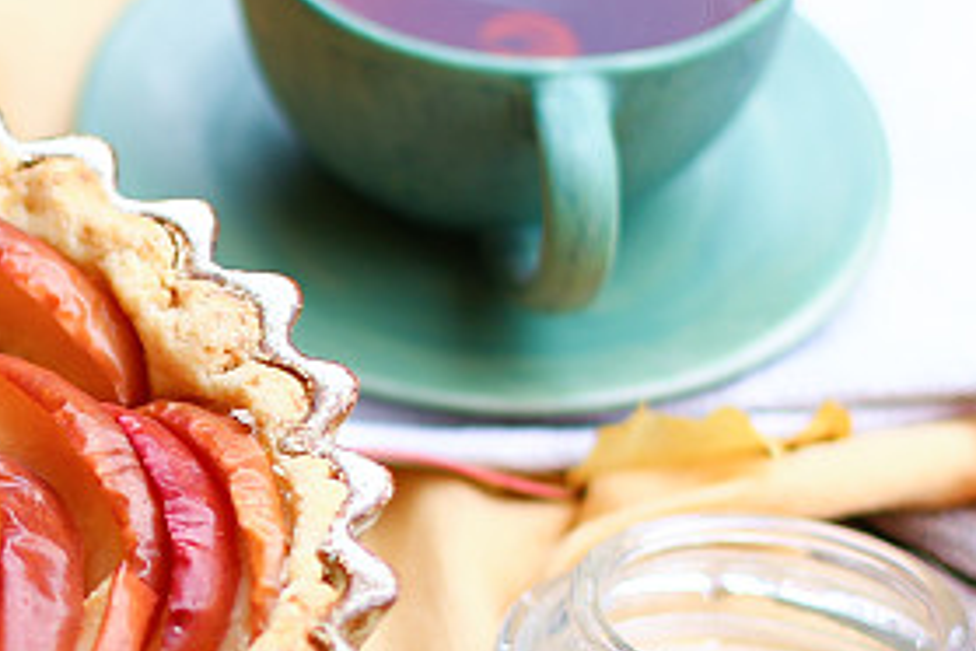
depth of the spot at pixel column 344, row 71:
76.4 cm
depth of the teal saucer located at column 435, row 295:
79.7 cm
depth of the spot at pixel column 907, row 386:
78.1 cm
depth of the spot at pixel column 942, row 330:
79.1 cm
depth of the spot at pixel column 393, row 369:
77.8 cm
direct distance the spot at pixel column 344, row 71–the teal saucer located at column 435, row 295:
5.6 cm
